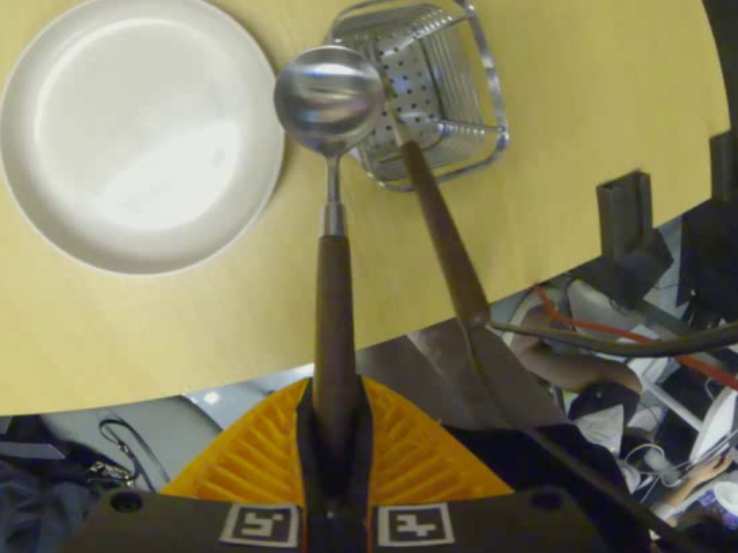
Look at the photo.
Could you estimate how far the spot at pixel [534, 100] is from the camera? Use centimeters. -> 29.8 centimeters
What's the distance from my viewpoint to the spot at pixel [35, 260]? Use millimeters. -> 282 millimeters
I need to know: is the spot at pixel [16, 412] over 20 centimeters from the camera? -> yes
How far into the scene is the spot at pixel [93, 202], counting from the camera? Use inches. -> 10.5 inches
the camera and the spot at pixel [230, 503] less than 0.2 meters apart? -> yes
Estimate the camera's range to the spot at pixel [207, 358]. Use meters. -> 0.344 meters
